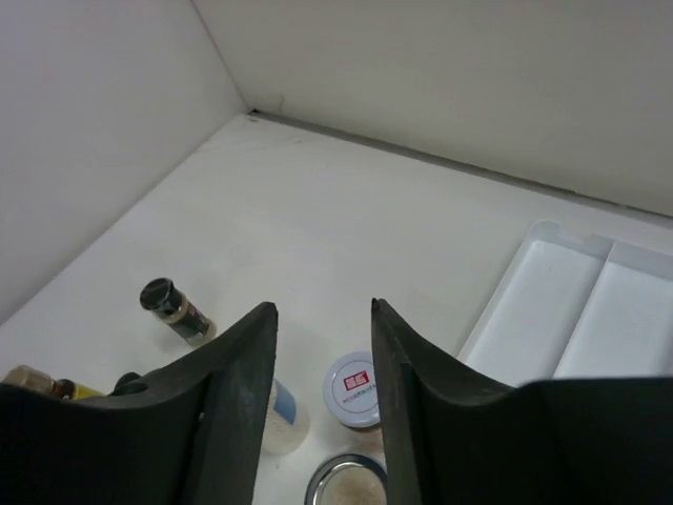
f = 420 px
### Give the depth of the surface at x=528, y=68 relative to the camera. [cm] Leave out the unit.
44.9

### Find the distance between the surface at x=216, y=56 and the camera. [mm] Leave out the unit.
776

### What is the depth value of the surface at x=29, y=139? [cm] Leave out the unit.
60.4

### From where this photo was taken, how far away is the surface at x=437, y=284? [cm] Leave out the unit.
48.7

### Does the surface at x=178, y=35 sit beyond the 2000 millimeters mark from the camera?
no

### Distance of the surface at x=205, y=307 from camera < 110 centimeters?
yes

